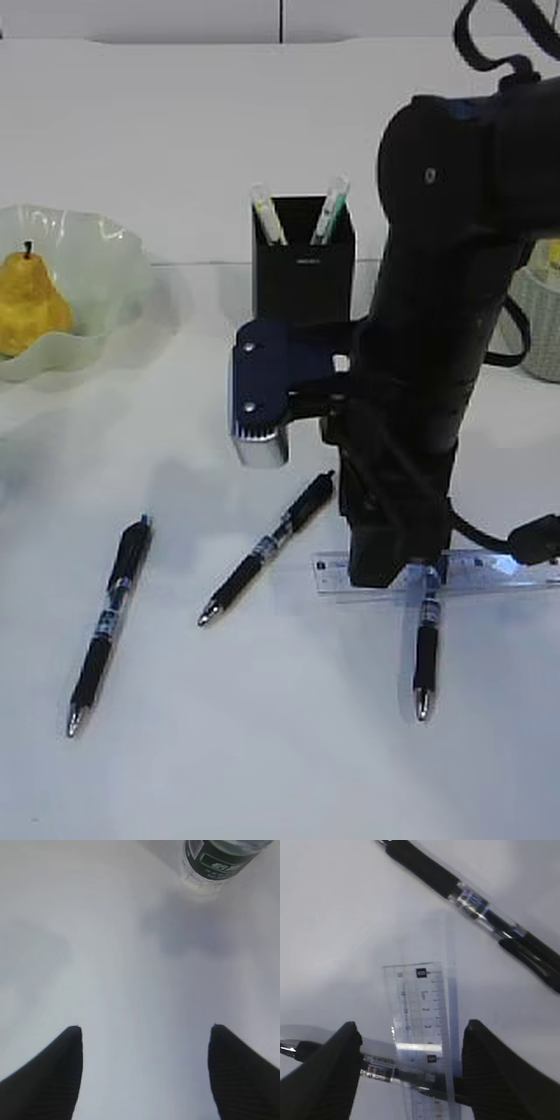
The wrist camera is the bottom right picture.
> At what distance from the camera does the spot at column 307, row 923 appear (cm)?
16 cm
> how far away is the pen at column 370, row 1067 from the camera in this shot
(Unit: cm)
17 cm
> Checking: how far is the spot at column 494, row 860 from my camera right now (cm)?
15 cm
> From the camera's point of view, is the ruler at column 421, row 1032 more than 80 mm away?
yep
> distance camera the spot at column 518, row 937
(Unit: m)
0.15 m
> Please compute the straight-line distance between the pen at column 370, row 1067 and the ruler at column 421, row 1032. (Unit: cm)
4 cm
